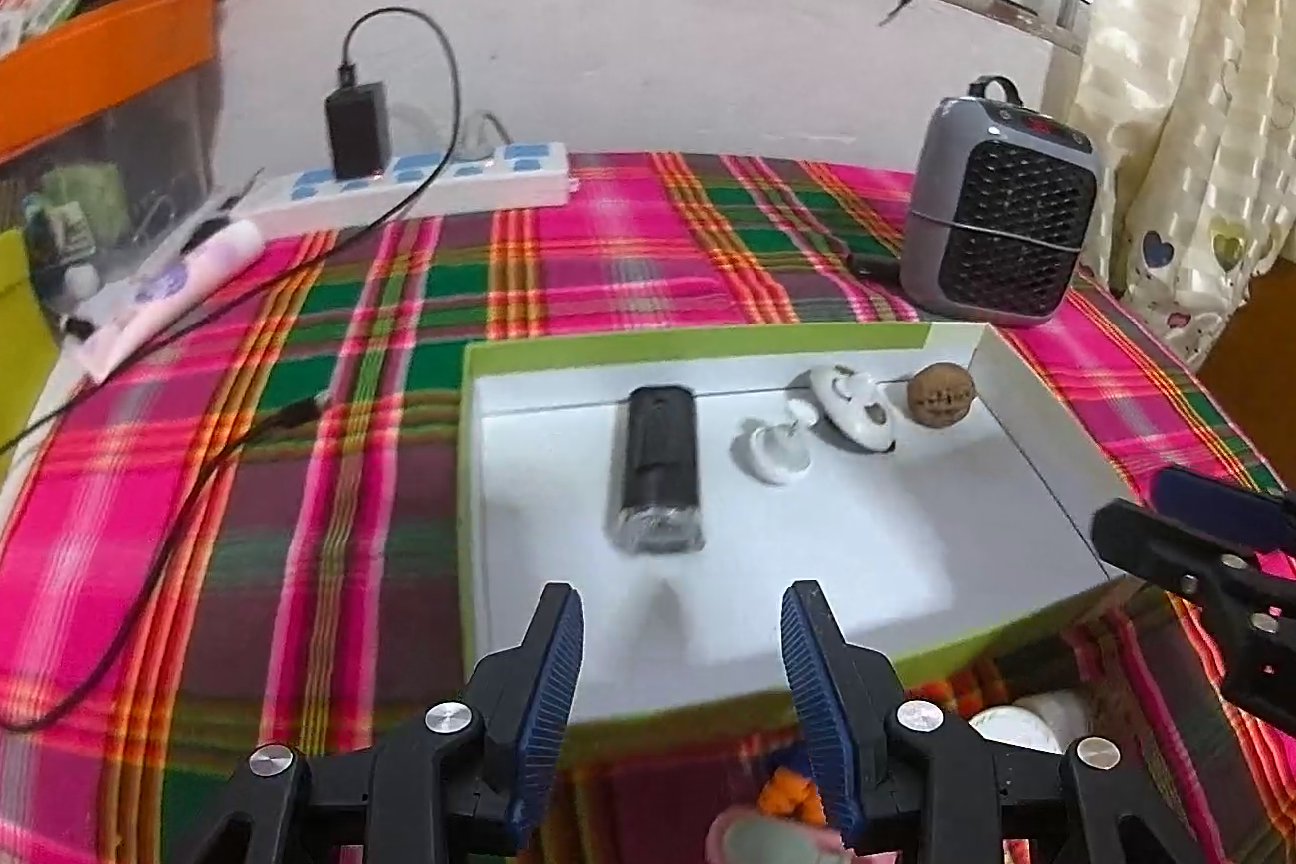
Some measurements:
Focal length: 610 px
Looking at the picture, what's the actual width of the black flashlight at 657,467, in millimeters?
About 26 mm

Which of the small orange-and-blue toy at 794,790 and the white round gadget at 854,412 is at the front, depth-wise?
The small orange-and-blue toy

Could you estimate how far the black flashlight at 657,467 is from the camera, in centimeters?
About 19.8 cm

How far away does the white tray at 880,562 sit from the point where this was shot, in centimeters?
About 20.5 cm

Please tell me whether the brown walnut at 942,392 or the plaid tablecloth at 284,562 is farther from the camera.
The brown walnut

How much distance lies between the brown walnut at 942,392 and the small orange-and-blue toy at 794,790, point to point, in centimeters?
About 17.6 cm

